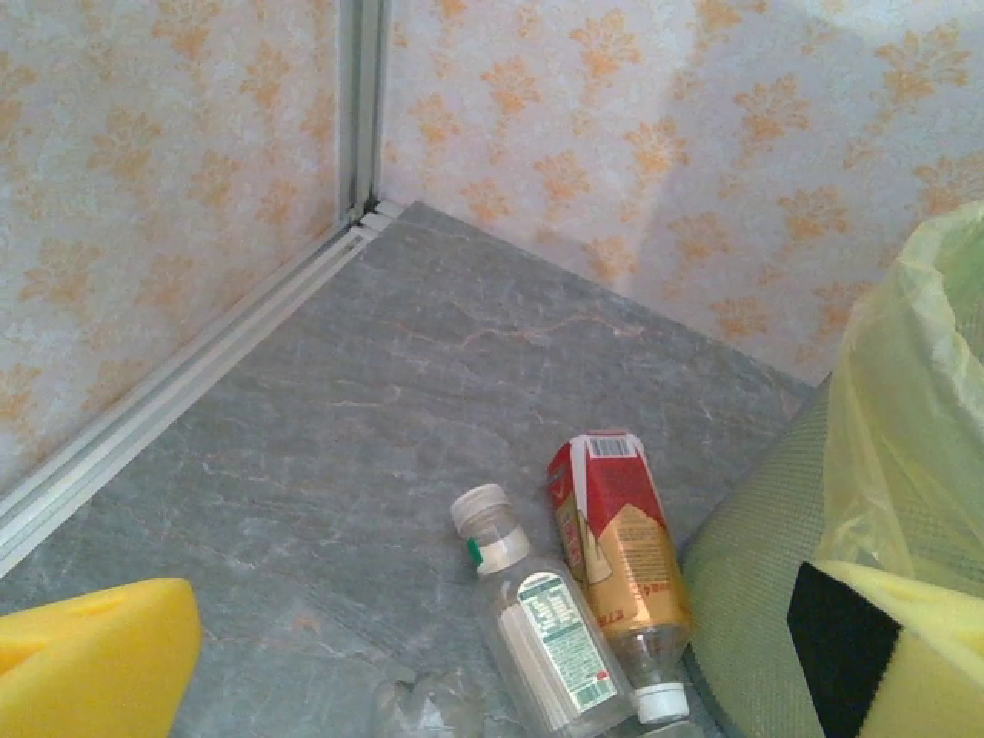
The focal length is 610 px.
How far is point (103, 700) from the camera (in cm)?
7.4
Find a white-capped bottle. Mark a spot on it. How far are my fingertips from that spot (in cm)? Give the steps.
Where the fingertips would meet: at (492, 594), depth ≈ 9.4 cm
White-capped bottle: at (569, 688), depth ≈ 33.2 cm
Ahead = object depth − fingertip depth = 33.2 − 9.4 = 23.8 cm
Right of the fingertips ≈ 4.6 cm
Down from the fingertips ≈ 14.1 cm
Distance = √(ahead² + right² + down²) = √(23.8² + 4.6² + 14.1²) = 28.0 cm
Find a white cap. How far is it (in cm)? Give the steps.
Position in the image: (661, 700)
Edges: (638, 707), (686, 699)
Span in the image = √((686 − 638)² + (707 − 699)²) = 49 px
True span ≈ 2.9 cm
Distance = focal length × true span / span in the image = 610 × 2.9 / 49 = 36.1 cm
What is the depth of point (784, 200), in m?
0.505
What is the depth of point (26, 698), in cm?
6.2
